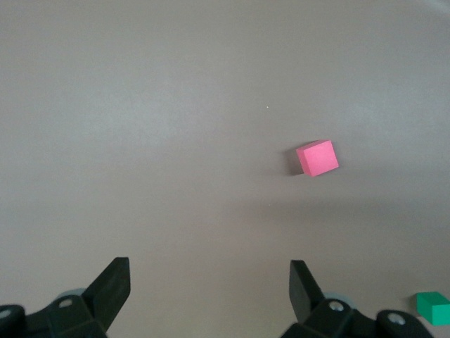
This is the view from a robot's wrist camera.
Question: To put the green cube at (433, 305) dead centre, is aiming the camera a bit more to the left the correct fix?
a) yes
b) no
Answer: b

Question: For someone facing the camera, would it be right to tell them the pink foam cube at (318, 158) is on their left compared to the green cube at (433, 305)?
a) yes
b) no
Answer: b

